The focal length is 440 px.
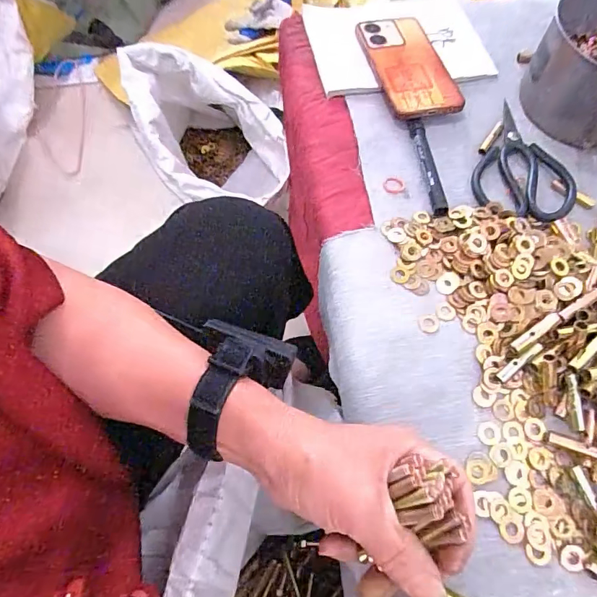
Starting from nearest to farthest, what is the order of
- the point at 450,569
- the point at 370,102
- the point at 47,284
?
the point at 450,569, the point at 47,284, the point at 370,102

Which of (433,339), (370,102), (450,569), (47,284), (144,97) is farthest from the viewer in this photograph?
(144,97)

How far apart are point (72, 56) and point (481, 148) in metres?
1.014

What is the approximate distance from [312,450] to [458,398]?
5.59 inches

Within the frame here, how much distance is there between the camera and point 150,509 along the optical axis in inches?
15.38

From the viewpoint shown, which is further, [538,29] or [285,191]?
[285,191]

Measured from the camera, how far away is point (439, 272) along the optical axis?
37.0cm

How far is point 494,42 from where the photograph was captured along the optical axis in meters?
0.497

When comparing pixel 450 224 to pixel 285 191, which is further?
pixel 285 191

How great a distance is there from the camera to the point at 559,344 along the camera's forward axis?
321 mm

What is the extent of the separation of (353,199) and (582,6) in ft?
0.991

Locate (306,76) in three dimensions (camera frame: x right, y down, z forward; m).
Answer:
(0.010, -0.244, 0.468)

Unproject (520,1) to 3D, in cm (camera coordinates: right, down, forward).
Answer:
(27.1, -36.3, 49.3)

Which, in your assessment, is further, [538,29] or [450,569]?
[538,29]

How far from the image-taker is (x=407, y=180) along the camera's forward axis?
41.1cm

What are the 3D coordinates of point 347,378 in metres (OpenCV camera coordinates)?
(0.041, 0.064, 0.351)

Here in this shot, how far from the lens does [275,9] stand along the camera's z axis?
916 mm

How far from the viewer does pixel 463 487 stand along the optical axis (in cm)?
24.8

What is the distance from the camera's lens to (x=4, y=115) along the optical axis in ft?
3.073

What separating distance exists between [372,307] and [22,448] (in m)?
0.252

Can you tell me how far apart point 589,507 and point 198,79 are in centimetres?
73.8

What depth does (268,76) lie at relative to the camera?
0.851m

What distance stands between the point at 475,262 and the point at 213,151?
0.745 meters
